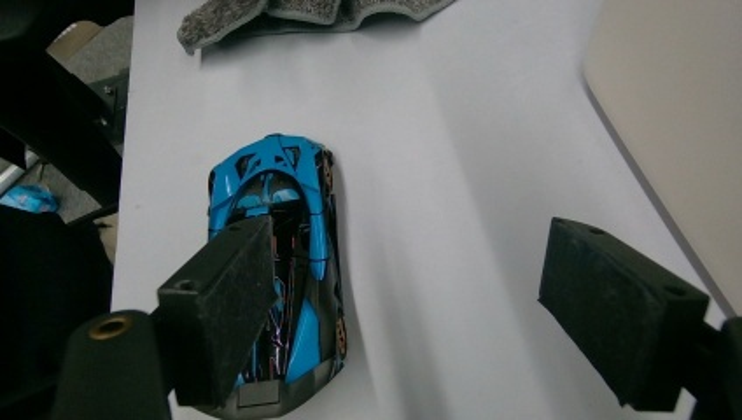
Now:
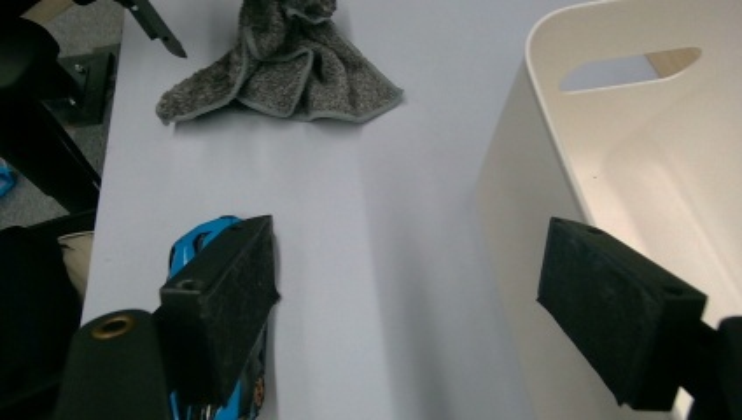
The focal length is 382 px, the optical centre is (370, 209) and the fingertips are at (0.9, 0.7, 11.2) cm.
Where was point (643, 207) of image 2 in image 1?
out of view
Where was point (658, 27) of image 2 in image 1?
out of view
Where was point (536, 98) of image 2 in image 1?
out of view
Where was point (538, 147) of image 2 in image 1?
out of view
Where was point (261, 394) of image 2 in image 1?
[344, 340]
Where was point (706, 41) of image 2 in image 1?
out of view
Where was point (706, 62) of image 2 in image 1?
out of view
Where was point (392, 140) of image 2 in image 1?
[461, 36]
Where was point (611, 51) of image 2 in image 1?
out of view
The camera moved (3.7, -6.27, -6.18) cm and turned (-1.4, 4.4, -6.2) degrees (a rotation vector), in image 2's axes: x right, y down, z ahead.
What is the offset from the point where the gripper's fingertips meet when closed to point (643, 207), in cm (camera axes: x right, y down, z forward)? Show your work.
Match in image 1: out of view, so can't triangulate
Depth by eye ≈ 28.9 cm
Right of the camera ≈ 20.9 cm
Down from the camera ≈ -0.2 cm
Offset = (right, down, depth) - fingertips = (20.9, -0.2, 28.9) - (0.9, 0.7, 11.2) = (20.0, -0.9, 17.7) cm
Is that point where the fingertips would close? no
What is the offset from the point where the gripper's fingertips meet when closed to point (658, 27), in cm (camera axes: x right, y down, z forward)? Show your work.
Match in image 1: out of view, so can't triangulate
Depth by eye ≈ 19.7 cm
Right of the camera ≈ 15.0 cm
Down from the camera ≈ -9.5 cm
Offset = (right, down, depth) - fingertips = (15.0, -9.5, 19.7) - (0.9, 0.7, 11.2) = (14.1, -10.2, 8.5) cm
Is that point where the fingertips would close? no
